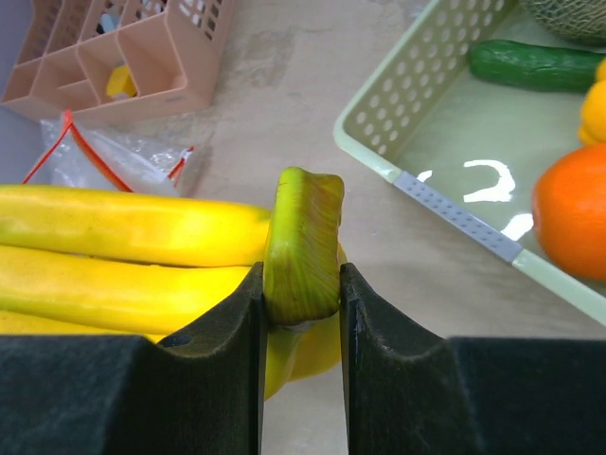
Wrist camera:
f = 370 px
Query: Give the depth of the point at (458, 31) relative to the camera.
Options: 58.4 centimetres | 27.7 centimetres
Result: 27.7 centimetres
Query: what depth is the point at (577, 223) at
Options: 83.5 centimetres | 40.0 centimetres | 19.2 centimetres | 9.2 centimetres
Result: 19.2 centimetres
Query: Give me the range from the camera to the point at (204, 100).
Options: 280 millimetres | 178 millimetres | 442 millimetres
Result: 442 millimetres
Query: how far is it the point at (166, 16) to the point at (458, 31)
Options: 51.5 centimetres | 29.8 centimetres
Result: 29.8 centimetres
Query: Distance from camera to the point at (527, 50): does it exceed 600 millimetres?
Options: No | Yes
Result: No
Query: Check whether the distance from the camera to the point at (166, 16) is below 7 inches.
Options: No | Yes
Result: No
